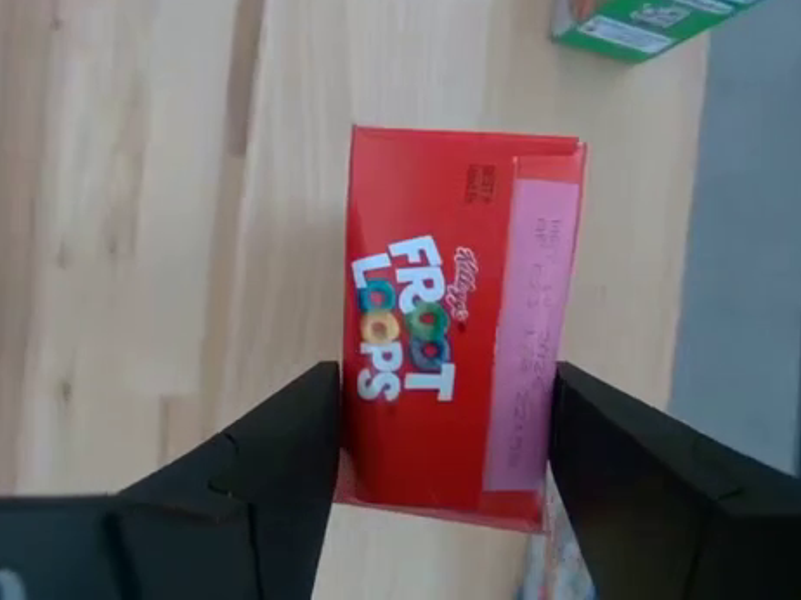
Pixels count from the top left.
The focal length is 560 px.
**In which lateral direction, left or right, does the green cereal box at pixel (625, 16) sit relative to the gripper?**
Right!

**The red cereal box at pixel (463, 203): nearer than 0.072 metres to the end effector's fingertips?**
Yes.

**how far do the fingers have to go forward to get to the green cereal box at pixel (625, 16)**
13.3 centimetres along the approach axis.

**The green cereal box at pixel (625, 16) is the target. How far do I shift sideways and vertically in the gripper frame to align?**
You'd move 7.5 centimetres to the right and 8.0 centimetres up.

